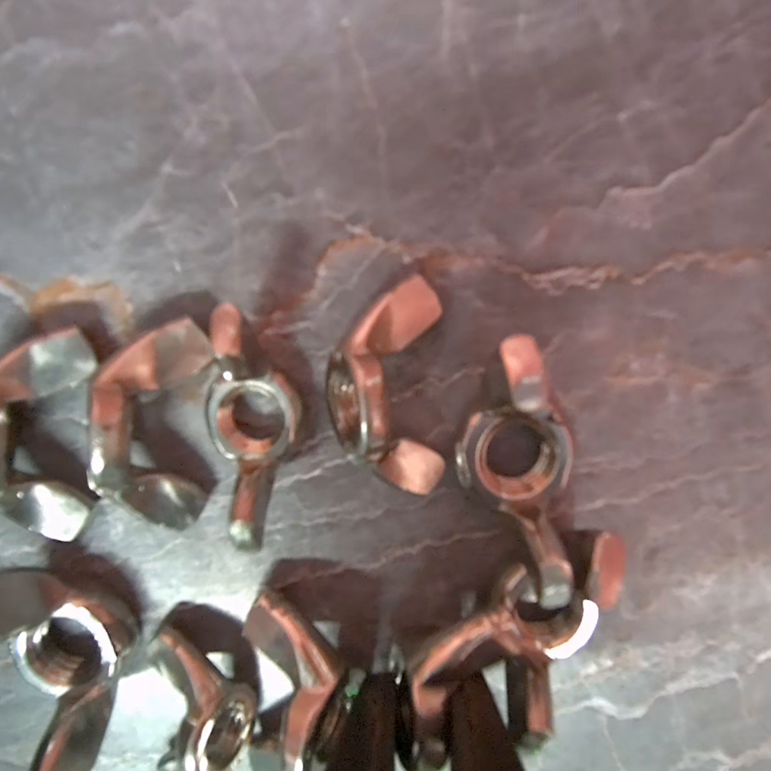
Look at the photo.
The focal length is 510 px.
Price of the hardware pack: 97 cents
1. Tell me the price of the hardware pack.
97 cents
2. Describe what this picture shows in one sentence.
Several shiny metal wing nuts lie on a grey, marble-like surface with pale veins, with dark gripper tips visible at the bottom edge.
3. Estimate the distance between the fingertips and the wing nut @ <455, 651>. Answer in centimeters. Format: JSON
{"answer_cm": 1.4}
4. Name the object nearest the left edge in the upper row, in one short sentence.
It is a metal wing nut, partly cut off by the edge of the picture.
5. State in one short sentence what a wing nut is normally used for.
It is used to fasten things onto a bolt or threaded rod by hand, without tools.
